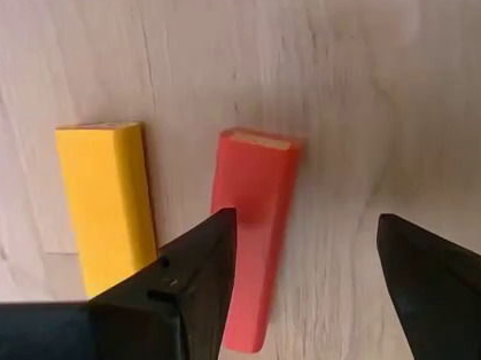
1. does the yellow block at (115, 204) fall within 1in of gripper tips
No
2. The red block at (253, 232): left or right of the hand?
The answer is left.
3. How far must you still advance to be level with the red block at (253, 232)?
Still 0.7cm.
